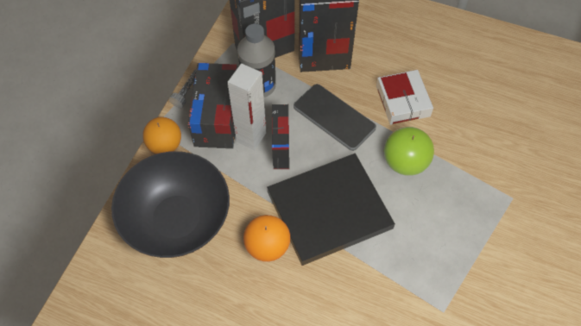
camera range to the bolt at column 179, row 97: 1.12 metres
Euclidean the bolt at column 179, row 97–the box at column 327, row 27: 0.28 metres
camera depth of the box at column 327, row 27: 1.08 metres
